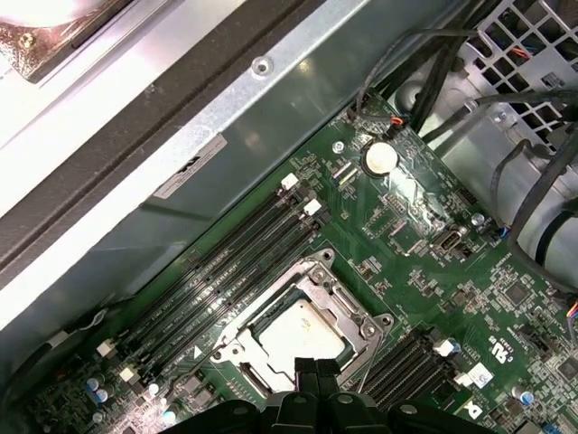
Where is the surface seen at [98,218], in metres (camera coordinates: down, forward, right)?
(-0.001, 0.080, -0.043)

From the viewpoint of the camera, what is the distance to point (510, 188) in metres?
0.244

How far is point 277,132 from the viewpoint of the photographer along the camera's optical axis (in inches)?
6.55

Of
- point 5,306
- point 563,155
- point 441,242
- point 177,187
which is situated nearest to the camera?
point 5,306

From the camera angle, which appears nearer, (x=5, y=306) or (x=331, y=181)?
(x=5, y=306)

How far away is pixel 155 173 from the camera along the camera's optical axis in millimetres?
81

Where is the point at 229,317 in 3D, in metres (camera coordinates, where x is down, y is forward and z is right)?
(0.061, 0.226, -0.038)

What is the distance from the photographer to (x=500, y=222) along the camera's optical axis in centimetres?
21.5

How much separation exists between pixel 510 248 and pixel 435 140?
3.37 inches

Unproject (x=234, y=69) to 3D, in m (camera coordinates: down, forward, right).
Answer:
(-0.035, 0.081, -0.012)

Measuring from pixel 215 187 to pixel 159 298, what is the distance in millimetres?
100

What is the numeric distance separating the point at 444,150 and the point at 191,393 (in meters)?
0.232

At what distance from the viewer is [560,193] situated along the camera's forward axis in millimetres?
243

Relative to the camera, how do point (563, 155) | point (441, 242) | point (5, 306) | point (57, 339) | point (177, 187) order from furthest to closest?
point (441, 242) → point (57, 339) → point (563, 155) → point (177, 187) → point (5, 306)

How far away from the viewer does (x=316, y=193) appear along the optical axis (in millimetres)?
229

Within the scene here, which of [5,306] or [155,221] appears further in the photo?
[155,221]

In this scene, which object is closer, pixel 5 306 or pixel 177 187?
pixel 5 306

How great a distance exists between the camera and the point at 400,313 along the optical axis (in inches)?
8.95

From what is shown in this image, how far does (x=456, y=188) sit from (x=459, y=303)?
73mm

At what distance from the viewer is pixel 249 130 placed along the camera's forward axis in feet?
0.440

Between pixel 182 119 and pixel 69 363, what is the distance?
0.217 m

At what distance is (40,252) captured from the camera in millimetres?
80
